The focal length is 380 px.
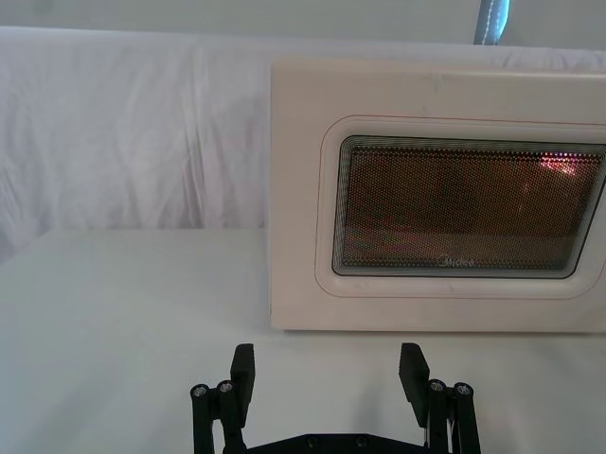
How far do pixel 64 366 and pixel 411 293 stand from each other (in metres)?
0.321

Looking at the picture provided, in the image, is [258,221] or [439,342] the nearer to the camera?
[439,342]

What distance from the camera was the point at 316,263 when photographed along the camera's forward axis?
1.087 ft

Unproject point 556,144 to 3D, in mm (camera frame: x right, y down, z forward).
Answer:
(214, -72, 318)

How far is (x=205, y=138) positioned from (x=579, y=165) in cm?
52.5

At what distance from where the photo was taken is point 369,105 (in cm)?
28.4

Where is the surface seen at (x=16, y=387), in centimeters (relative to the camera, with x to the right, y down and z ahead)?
(-23.9, 13.2, 30.8)

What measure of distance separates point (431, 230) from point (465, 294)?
82mm

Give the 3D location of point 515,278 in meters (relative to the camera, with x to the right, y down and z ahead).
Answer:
(0.206, 0.050, 0.366)

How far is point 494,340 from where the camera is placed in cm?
37.4

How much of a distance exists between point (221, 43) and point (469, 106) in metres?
0.451

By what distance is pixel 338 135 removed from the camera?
290 millimetres

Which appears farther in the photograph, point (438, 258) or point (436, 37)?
point (436, 37)

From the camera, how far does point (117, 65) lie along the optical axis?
1.917 ft

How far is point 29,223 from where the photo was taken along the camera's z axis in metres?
0.645

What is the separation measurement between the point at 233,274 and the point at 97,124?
35.8cm

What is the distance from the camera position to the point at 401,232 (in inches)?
13.12

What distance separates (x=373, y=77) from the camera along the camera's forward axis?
276 millimetres

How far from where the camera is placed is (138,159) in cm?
63.6

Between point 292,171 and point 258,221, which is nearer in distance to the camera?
point 292,171

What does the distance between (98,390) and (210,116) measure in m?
0.454

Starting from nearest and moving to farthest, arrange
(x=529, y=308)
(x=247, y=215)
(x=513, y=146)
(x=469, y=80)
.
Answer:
1. (x=469, y=80)
2. (x=513, y=146)
3. (x=529, y=308)
4. (x=247, y=215)

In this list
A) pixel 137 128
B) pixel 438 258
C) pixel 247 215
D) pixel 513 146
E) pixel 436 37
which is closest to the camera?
pixel 513 146
